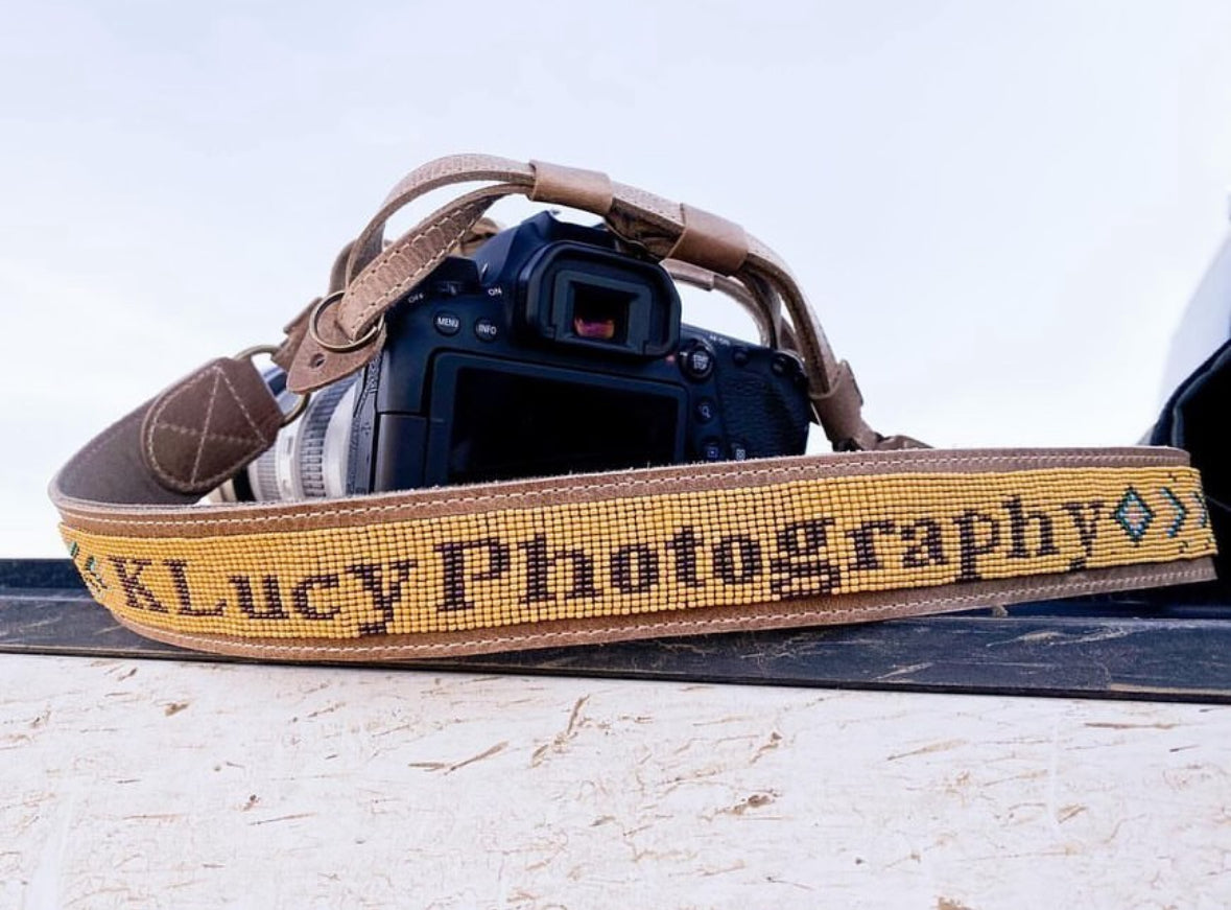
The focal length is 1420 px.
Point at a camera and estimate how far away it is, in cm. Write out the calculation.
Pixel: (537, 379)
Opposite edges: (221, 493), (792, 355)
Size in pixels = √((792 − 221)² + (493 − 355)²) = 587 px
True size ≈ 16.3 cm
Distance from the camera = focal length × true size / size in pixels = 1420 × 16.3 / 587 = 39.4 cm
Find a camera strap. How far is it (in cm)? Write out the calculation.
Pixel: (612, 518)
Opposite edges: (52, 493), (1198, 502)
Size in pixels = √((1198 − 52)² + (502 − 493)²) = 1146 px
True size ≈ 27.8 cm
Distance from the camera = focal length × true size / size in pixels = 1420 × 27.8 / 1146 = 34.4 cm
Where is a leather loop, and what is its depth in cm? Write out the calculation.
Pixel: (571, 187)
Opposite edges: (535, 178), (611, 199)
Size in pixels = √((611 − 535)² + (199 − 178)²) = 79 px
True size ≈ 2.2 cm
Distance from the camera = focal length × true size / size in pixels = 1420 × 2.2 / 79 = 39.5 cm
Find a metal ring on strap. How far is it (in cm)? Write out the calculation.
Pixel: (334, 344)
Opposite edges: (308, 317), (372, 340)
Size in pixels = √((372 − 308)² + (340 − 317)²) = 68 px
True size ≈ 1.8 cm
Distance from the camera = focal length × true size / size in pixels = 1420 × 1.8 / 68 = 37.6 cm
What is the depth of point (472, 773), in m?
0.316
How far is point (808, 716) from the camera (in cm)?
31.5
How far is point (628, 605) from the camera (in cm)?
33.1
